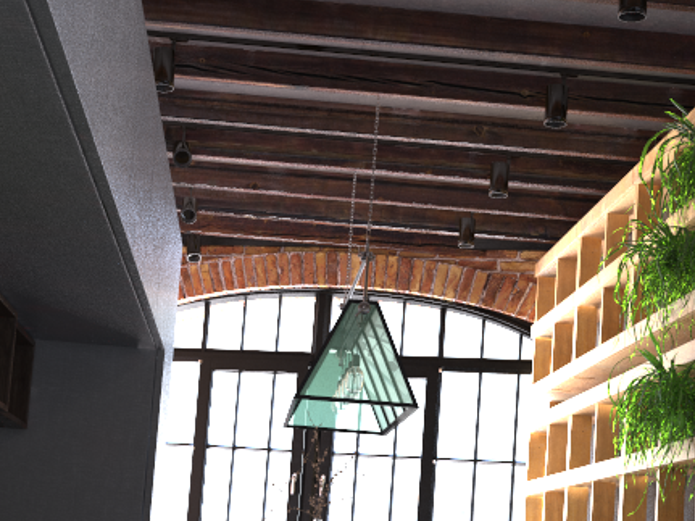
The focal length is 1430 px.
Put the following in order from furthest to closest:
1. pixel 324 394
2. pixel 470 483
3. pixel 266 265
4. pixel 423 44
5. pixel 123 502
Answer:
pixel 470 483, pixel 266 265, pixel 324 394, pixel 423 44, pixel 123 502

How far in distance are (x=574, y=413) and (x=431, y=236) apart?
1.72 m

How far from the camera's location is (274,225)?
7820mm

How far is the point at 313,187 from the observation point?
6857 millimetres

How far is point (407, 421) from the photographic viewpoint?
45.1m

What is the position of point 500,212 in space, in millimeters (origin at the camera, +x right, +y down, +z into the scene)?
(731, -227, 6919)

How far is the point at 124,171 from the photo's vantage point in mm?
2424

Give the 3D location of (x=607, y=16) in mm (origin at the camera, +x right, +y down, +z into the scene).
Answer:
(853, -796, 4834)

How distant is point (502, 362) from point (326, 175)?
1642mm

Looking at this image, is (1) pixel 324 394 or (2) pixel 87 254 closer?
(2) pixel 87 254

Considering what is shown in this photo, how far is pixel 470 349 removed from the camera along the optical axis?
1797 inches

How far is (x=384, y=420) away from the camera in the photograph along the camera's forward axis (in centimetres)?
615

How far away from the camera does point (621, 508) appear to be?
5.49m

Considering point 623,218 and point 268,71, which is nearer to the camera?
point 268,71

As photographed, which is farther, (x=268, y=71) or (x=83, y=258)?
(x=268, y=71)

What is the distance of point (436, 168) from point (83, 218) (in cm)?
405

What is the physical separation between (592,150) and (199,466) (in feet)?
10.7

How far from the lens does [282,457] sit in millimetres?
44715

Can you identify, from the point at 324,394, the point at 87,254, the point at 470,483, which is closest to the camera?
the point at 87,254

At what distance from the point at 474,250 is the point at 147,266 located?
16.2 ft

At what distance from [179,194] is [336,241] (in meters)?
0.96

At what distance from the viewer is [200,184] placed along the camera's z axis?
6.82 m

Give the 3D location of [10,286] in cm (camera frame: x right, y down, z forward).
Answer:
(-74, 6, 311)
